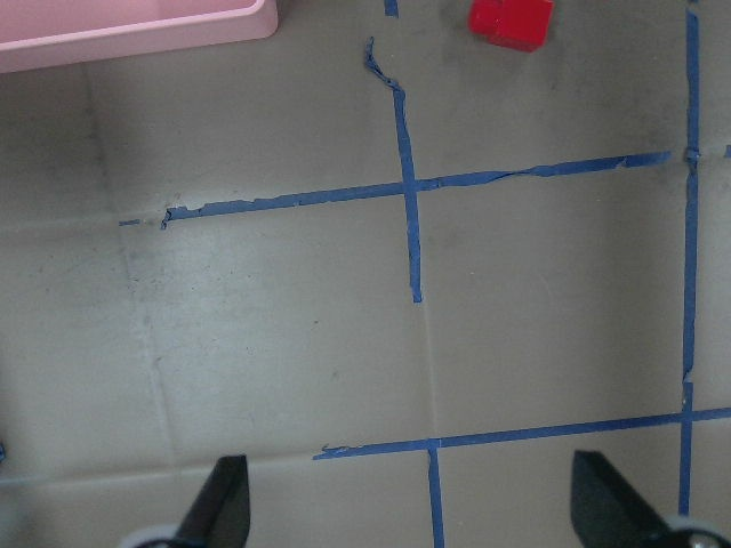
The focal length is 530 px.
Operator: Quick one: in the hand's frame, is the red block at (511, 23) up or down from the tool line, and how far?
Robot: Up 0.216 m.
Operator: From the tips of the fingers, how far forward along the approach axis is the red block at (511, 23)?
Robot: Roughly 0.257 m.
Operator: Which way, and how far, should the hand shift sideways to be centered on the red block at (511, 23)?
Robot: Right 0.093 m.
